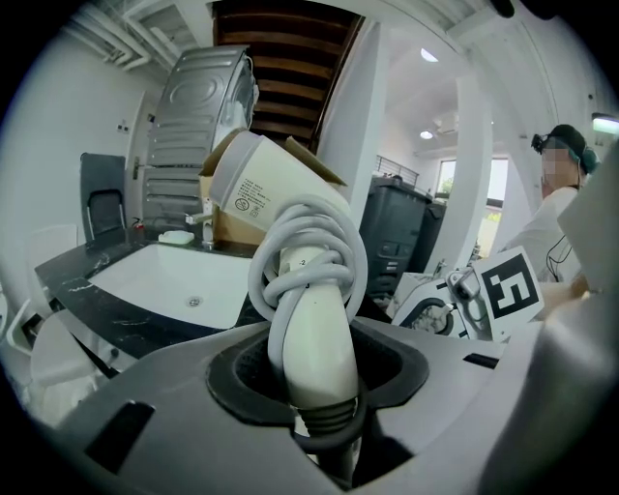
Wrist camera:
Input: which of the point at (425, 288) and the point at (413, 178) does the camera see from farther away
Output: the point at (413, 178)
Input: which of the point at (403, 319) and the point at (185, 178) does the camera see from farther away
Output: the point at (185, 178)
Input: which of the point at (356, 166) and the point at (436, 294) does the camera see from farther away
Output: the point at (356, 166)
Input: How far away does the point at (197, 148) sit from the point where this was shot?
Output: ~22.2 inches
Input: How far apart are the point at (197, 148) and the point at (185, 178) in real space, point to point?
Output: ~6.9 inches
